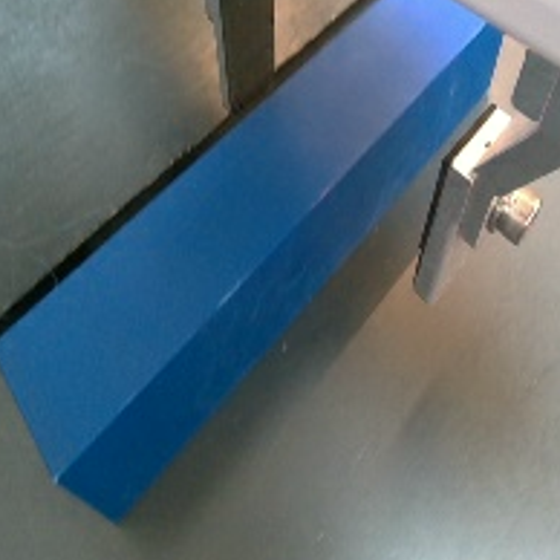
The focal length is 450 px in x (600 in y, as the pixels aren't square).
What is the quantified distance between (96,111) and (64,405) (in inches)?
3.65

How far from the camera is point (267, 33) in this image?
16.4 cm

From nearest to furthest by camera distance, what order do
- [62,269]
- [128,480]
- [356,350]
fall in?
[128,480] → [356,350] → [62,269]

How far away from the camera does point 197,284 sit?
0.126 m

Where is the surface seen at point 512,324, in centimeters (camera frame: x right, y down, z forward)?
(8.1, 1.2, 15.3)

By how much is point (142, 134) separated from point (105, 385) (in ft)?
0.294

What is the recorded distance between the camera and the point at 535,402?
14.1 centimetres

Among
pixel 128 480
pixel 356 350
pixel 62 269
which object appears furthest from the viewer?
pixel 62 269

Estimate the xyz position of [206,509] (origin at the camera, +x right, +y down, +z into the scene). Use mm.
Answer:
(-22, 51, 137)

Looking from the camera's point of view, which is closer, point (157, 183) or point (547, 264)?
point (547, 264)

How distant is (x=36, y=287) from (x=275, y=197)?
0.321 ft

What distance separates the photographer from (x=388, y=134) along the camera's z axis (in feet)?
0.483

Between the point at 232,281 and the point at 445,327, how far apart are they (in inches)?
3.04

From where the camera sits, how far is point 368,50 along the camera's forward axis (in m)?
0.162

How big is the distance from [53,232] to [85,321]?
5.6 centimetres

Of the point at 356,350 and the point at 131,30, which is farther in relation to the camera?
the point at 131,30

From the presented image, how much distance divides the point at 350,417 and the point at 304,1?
147 mm

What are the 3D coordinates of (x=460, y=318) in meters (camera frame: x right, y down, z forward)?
(0.063, 0.010, 0.155)

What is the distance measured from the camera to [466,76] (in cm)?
17.4

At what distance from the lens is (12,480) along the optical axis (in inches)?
5.72

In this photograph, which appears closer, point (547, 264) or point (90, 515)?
point (90, 515)

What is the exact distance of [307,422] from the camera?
0.145m

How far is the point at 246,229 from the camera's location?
0.132 m
